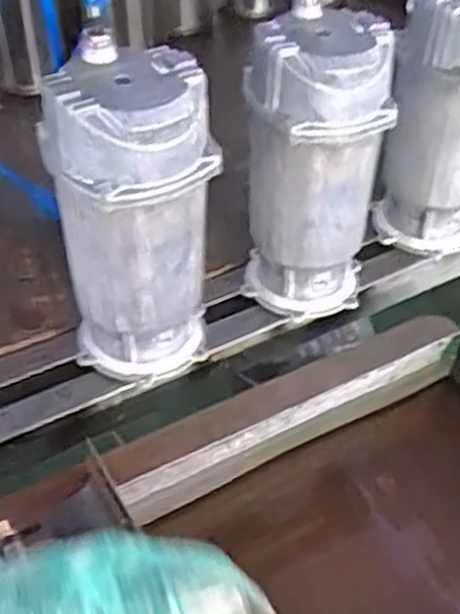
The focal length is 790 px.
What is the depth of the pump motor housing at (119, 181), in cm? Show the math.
Edge pixels: (94, 26), (159, 378)
Physical size ≈ 32.3 cm
Apparent size = √((159 - 94)² + (378 - 26)²) = 358 px
Distance from the camera = focal length · physical size / apparent size = 790 · 32.3 / 358 = 71.3 cm
